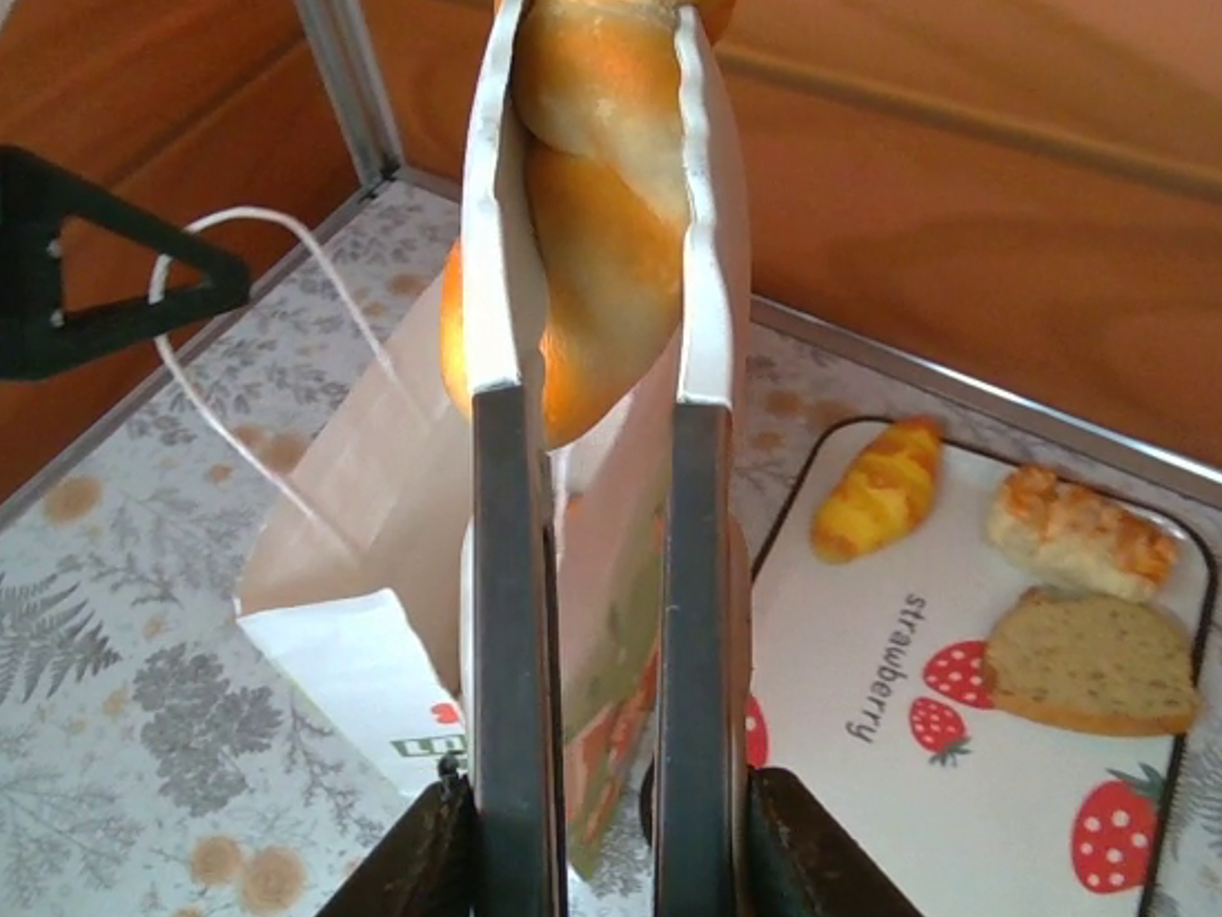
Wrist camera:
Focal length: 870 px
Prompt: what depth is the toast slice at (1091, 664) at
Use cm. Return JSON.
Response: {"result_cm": 50.6}

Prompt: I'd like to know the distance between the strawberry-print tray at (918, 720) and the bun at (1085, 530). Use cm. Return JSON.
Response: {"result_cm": 15.8}

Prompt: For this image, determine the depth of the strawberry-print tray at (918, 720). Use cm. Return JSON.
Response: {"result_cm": 52.7}

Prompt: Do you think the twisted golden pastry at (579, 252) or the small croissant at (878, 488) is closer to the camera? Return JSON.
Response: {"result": "twisted golden pastry"}

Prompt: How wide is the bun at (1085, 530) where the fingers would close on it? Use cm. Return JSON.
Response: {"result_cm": 6.5}

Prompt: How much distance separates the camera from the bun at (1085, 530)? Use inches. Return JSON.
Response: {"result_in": 21.1}

